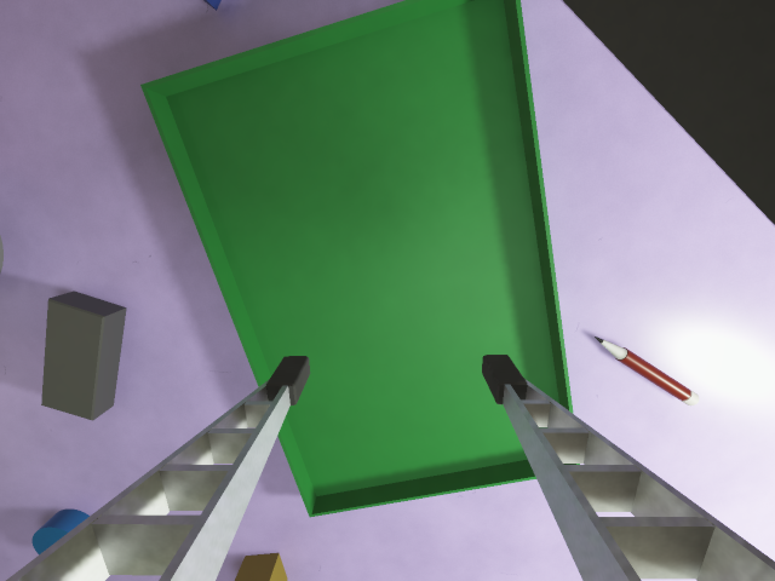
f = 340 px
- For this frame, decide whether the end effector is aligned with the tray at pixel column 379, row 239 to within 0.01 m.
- no
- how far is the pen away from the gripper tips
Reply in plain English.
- The gap is 0.22 m.
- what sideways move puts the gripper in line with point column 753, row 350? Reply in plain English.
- 0.25 m to the right.
